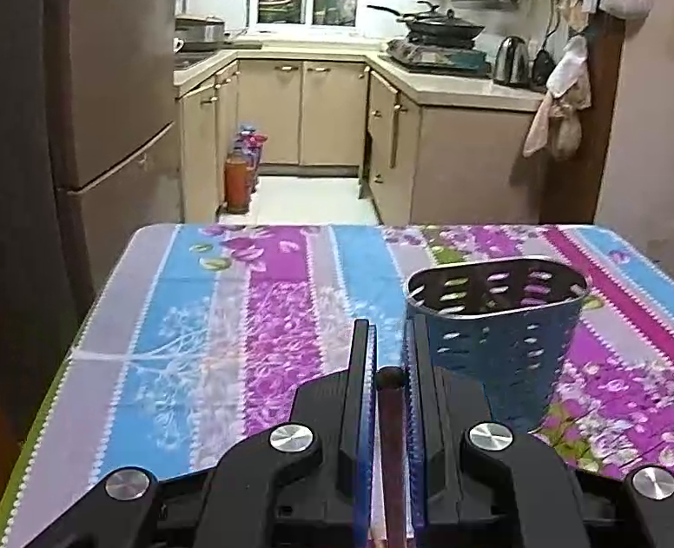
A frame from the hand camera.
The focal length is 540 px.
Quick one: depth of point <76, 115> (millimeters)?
Close to 786 mm.

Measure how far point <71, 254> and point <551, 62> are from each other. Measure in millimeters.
About 1768 mm, straight-line.

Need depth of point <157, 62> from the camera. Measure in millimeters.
1120 mm.

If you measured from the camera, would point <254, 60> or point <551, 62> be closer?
It's point <551, 62>.

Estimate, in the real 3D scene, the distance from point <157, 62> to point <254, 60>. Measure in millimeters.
It comes to 2052 mm.

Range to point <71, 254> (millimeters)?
It's 889 mm away.

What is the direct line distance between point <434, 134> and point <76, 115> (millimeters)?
They're about 1269 mm apart.

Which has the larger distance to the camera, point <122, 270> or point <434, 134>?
Point <434, 134>, by depth.

